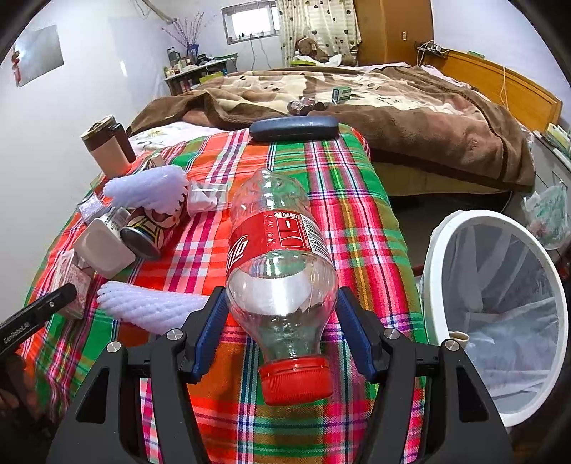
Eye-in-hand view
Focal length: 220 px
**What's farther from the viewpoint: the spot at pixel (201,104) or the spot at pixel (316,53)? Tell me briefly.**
Probably the spot at pixel (316,53).

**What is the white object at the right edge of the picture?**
It is a round white bin with a plastic liner inside.

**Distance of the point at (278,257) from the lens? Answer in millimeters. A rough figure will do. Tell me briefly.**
It's roughly 105 mm from the lens.

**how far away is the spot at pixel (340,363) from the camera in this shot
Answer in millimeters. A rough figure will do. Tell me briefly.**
It's 120 mm away.

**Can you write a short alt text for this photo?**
A clear bottle with a red cap and red label lies between two black gripper fingers in a cluttered bedroom.

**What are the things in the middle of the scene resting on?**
They are on a table covered with a colorful plaid cloth.

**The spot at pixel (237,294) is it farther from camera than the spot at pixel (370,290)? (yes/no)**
No

